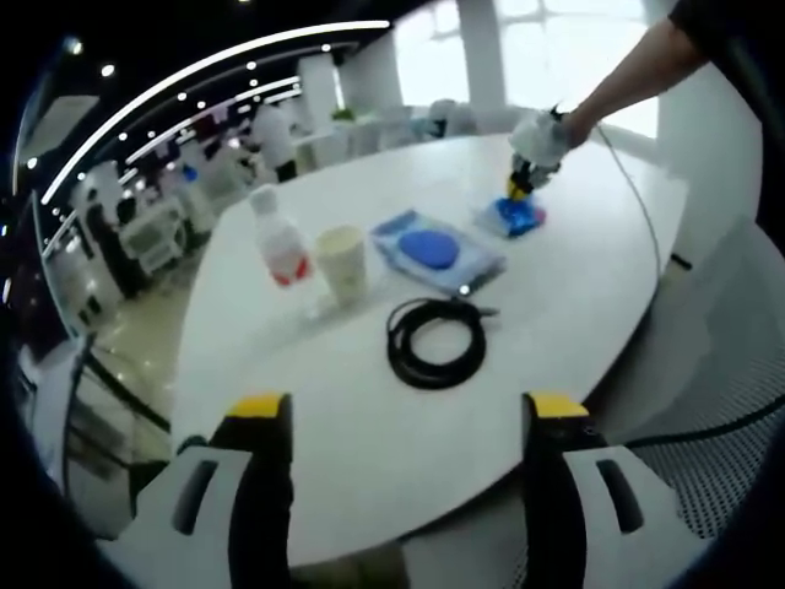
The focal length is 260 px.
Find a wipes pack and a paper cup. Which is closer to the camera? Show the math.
Wipes pack: at (434, 252), depth ~ 38.9 cm
Paper cup: at (344, 264), depth ~ 30.2 cm
Compare the depths: 30.2 < 38.9
Closer: paper cup
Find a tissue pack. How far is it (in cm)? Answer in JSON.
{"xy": [515, 217], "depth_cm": 43.2}
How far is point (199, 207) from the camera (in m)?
2.50
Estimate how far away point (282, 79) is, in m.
3.92
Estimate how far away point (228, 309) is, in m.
0.37
